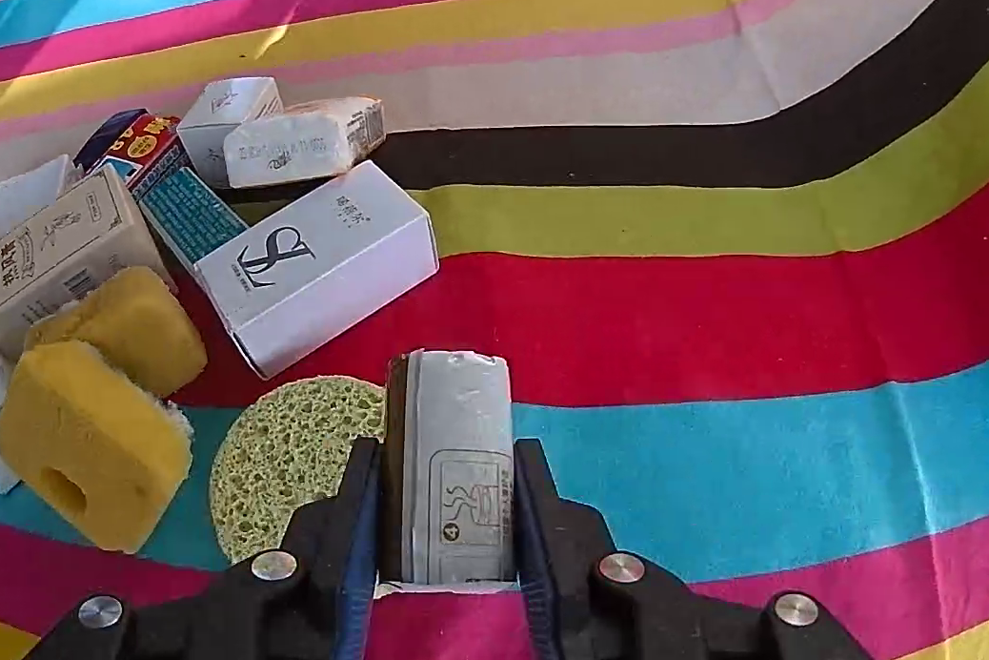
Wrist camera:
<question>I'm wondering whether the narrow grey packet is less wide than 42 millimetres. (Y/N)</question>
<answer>Y.</answer>
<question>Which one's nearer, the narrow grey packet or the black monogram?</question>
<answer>That would be the narrow grey packet.</answer>
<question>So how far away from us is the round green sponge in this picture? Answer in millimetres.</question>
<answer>Roughly 179 millimetres.</answer>
